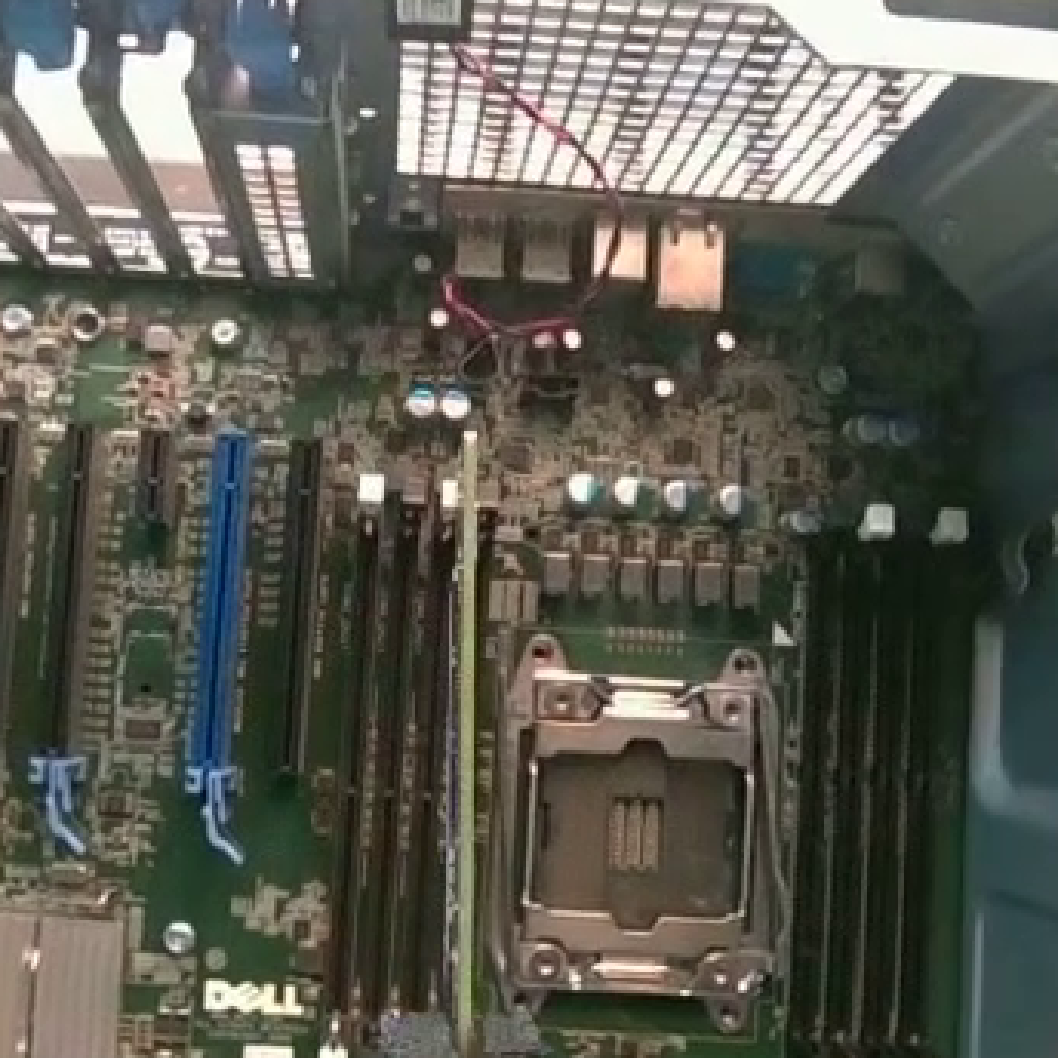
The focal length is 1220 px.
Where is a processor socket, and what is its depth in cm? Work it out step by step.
Position in the image: (632, 878)
Endpoints: (629, 995), (647, 679)
Apparent size = √((647 − 629)² + (995 − 679)²) = 317 px
Physical size ≈ 8.4 cm
Depth = focal length × physical size / apparent size = 1220 × 8.4 / 317 = 32.3 cm
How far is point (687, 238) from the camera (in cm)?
31.3
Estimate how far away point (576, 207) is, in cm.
31.4
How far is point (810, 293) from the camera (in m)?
0.343
